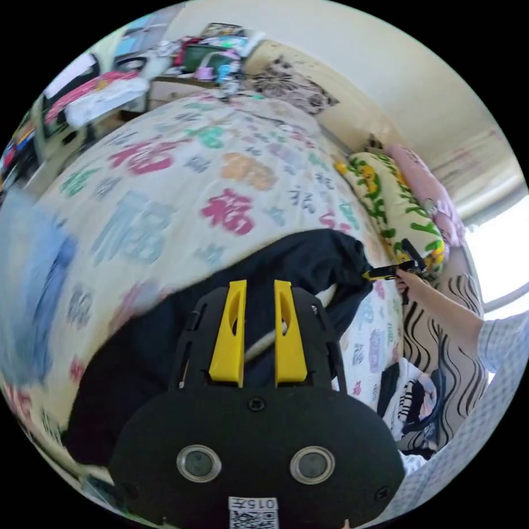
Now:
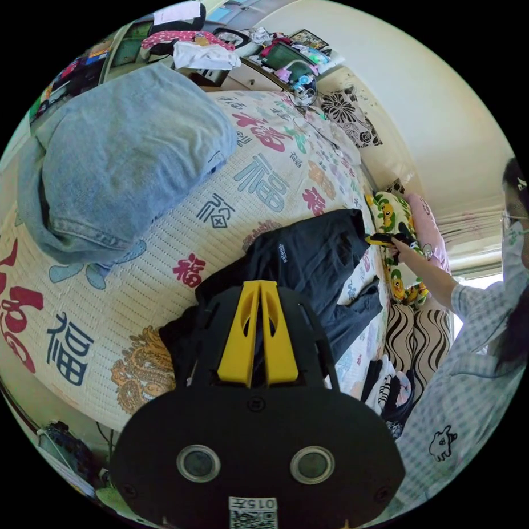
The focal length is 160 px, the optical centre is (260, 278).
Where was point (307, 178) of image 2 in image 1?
[217, 181]
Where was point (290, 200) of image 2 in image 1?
[176, 231]
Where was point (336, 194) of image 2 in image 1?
[278, 179]
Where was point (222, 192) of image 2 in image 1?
[79, 280]
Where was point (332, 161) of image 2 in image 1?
[274, 140]
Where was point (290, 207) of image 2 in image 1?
[175, 243]
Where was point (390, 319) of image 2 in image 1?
[405, 305]
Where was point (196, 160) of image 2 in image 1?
out of view
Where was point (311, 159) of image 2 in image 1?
[231, 150]
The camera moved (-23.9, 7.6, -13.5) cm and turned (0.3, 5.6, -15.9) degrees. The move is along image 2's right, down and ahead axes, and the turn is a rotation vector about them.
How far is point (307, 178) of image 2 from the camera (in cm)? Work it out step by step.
Same point in image 1: (217, 181)
Lens distortion: too large to triangulate
Estimated depth ≈ 48.1 cm
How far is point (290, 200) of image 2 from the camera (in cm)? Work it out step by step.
Same point in image 1: (176, 231)
Lens distortion: too large to triangulate
Estimated depth ≈ 39.5 cm
